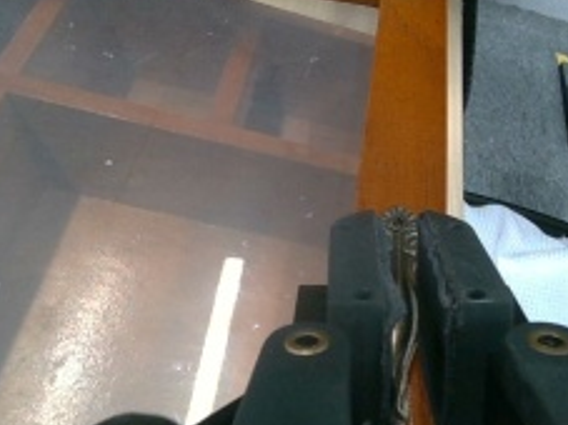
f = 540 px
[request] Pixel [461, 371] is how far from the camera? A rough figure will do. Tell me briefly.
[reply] Estimated at 0.07 metres.
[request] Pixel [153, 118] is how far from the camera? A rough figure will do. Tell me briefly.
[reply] Estimated at 0.18 metres.
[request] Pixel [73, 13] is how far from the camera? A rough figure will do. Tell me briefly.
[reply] Estimated at 0.19 metres.
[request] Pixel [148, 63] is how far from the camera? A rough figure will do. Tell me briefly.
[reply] Estimated at 0.18 metres.
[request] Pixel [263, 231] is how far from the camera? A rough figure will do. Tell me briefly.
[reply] Estimated at 0.16 metres.
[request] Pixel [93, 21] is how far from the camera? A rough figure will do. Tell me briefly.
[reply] Estimated at 0.19 metres.
